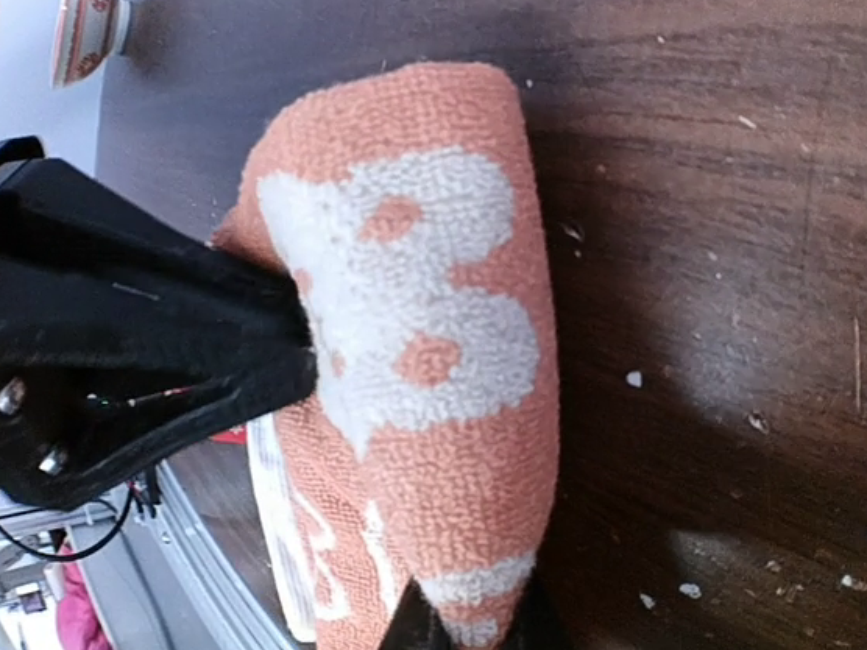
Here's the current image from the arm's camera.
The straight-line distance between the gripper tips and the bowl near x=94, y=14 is 0.444 m.
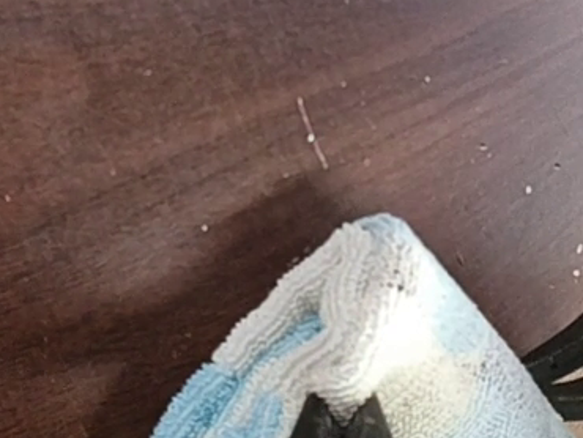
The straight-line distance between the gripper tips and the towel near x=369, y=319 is 0.023 m.
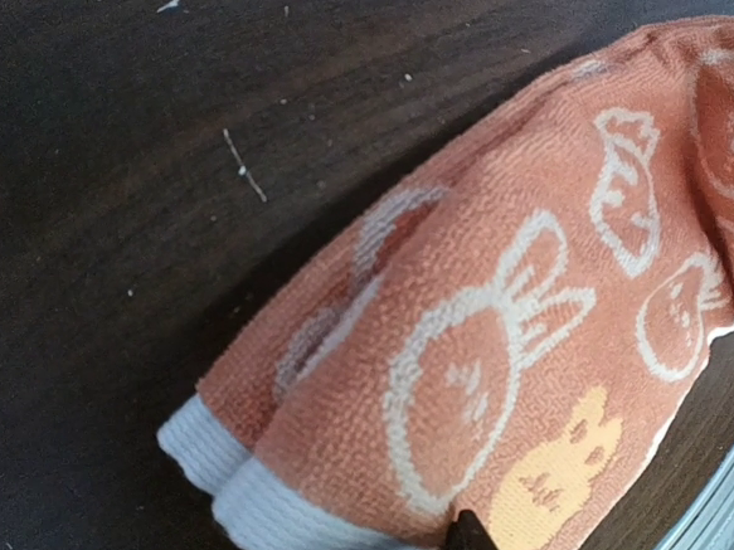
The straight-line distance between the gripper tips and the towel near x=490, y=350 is 0.049 m.
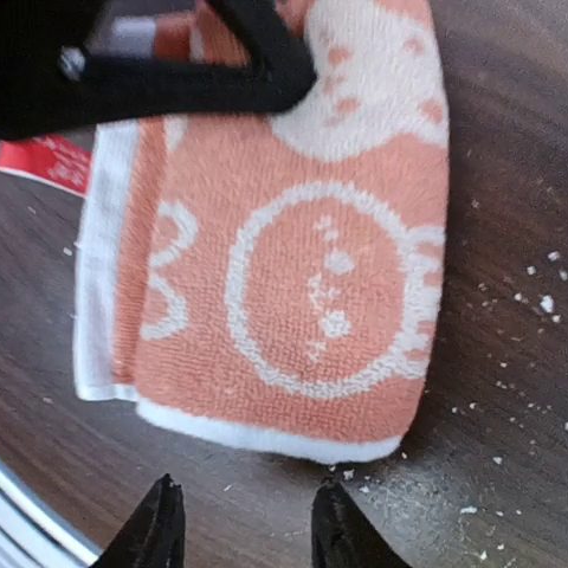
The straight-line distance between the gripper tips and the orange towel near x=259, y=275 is 0.056 m.
